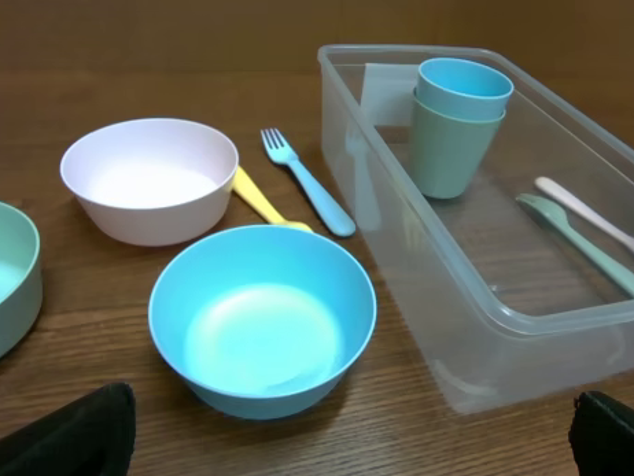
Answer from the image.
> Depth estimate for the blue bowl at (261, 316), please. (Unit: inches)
11.1
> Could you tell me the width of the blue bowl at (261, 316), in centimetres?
11.6
